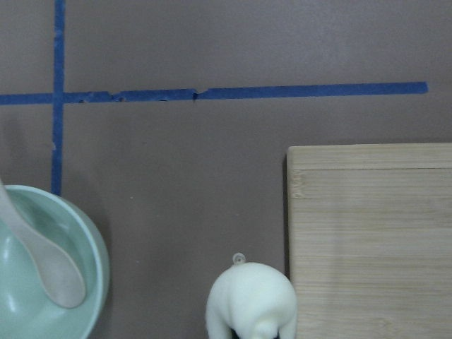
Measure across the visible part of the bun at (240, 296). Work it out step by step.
True size ≈ 4.5 cm
Opposite edges: (208, 296), (296, 296)
Size in the image = 296 - 208 = 88 px
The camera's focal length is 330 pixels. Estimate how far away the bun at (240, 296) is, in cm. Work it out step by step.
Depth = focal length × true size / size in the image = 330 × 4.5 / 88 = 16.9 cm
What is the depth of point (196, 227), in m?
0.288
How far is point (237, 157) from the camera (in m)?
0.288
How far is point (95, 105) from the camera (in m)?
0.304
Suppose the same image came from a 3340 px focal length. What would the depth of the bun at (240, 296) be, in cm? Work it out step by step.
Depth = focal length × true size / size in the image = 3340 × 4.5 / 88 = 170.8 cm
